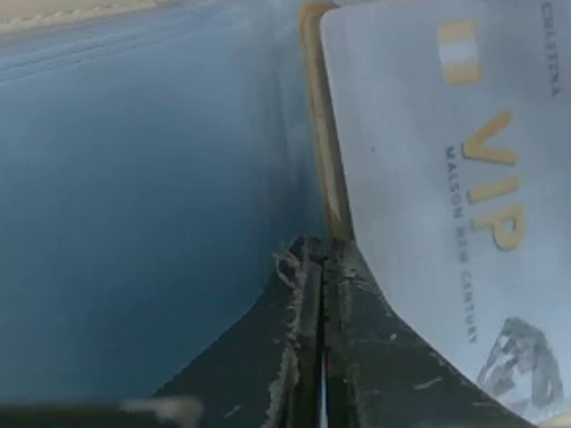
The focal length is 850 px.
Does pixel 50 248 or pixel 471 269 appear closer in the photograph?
pixel 50 248

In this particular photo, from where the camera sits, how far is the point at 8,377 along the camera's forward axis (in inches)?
5.59

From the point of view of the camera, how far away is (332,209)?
0.157 meters

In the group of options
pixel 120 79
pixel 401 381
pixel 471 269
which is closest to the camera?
pixel 401 381

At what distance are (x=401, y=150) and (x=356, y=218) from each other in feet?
0.050

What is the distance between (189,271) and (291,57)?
0.042m

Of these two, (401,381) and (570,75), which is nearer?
(401,381)

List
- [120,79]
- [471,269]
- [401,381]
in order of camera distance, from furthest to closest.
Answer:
[471,269] > [120,79] > [401,381]

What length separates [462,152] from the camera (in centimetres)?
16.2

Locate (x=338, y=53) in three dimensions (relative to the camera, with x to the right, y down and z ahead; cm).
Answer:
(1.0, -2.9, 14.9)

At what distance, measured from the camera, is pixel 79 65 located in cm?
13.6

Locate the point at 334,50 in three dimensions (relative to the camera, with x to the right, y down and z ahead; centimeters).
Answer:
(0.9, -2.9, 14.9)

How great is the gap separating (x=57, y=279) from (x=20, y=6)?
1.74 inches

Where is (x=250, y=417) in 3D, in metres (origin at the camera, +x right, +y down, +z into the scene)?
(-0.003, 0.018, 0.078)

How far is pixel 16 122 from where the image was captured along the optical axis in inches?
5.29

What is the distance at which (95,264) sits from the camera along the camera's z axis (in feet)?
0.469

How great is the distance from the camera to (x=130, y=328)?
0.148 m

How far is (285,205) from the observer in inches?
6.04

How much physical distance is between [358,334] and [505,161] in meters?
0.077

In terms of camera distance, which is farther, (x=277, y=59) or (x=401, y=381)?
(x=277, y=59)

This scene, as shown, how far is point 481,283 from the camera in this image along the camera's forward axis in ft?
0.553
